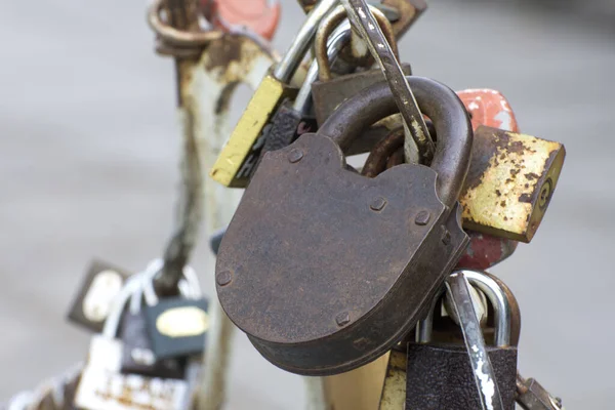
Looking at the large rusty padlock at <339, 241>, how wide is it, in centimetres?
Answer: 9.0 cm.
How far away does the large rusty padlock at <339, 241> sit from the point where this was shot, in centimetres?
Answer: 60.1 cm.
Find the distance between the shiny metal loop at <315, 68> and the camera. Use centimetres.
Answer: 70.6 cm.
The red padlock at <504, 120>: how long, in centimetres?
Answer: 8.6 cm.
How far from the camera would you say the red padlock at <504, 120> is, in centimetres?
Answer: 68.9 cm.
